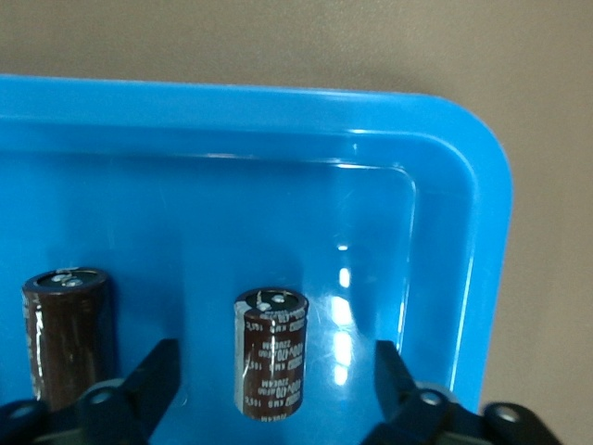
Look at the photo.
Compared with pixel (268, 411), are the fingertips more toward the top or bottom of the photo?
top

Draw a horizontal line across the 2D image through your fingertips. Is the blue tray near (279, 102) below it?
no

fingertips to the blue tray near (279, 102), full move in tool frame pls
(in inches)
right 0.2 inches; up 4.2 inches; back 1.5 inches

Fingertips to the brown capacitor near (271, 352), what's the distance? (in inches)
1.3 inches

